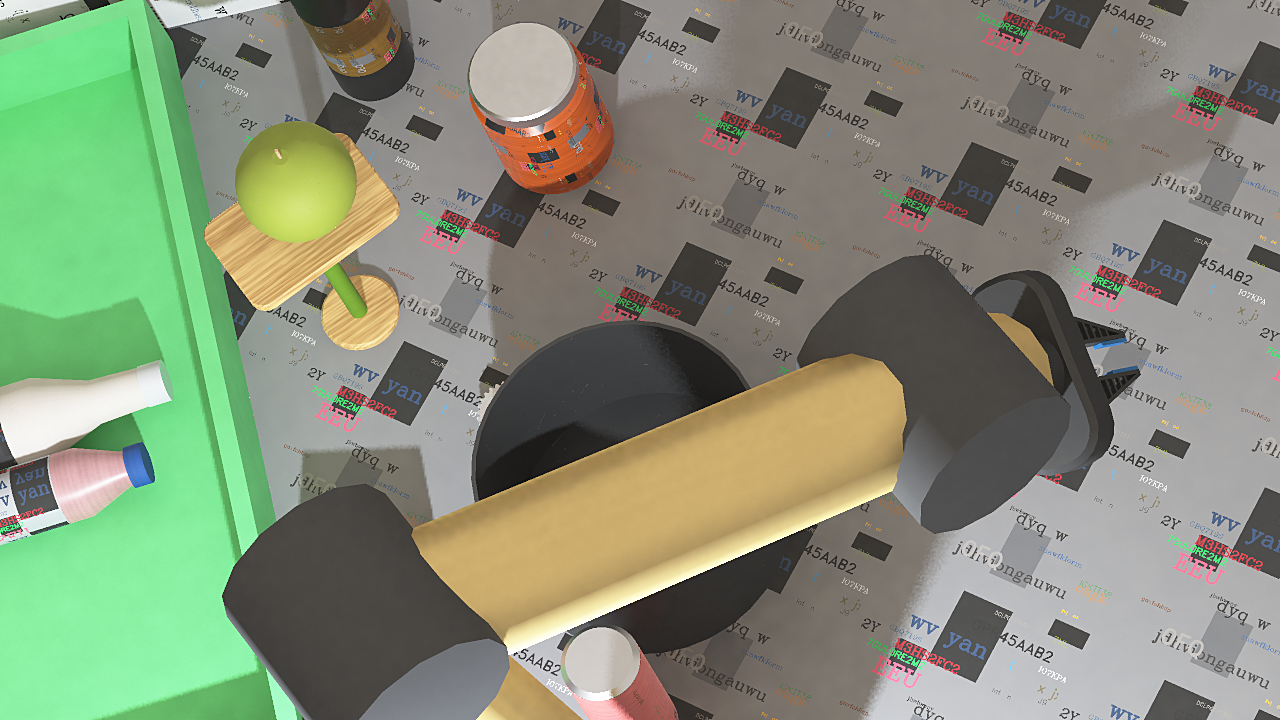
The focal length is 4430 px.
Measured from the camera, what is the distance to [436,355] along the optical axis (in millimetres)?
3127

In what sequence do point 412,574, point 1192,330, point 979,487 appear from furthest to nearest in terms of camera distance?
point 1192,330
point 979,487
point 412,574

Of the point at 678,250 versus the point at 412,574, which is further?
the point at 678,250

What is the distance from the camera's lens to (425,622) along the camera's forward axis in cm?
226.0

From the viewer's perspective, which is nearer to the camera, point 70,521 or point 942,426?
point 942,426

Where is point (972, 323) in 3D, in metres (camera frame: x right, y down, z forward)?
(0.181, -0.020, 2.417)

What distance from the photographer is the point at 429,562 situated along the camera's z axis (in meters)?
2.296

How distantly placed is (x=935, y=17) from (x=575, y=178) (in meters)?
0.281

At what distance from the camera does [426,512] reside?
3080mm

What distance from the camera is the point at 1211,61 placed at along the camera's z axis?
309.4 centimetres

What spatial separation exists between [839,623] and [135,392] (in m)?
0.529

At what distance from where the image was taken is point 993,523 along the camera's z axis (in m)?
2.990

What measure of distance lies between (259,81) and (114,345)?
227 millimetres

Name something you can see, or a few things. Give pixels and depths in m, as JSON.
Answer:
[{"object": "can", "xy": [613, 677], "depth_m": 2.856}]

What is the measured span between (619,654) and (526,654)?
172 millimetres

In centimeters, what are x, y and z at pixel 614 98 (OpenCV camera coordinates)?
(-1.8, -18.8, 318.0)

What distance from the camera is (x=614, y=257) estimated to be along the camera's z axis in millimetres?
3129

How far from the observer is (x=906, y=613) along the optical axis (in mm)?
2977
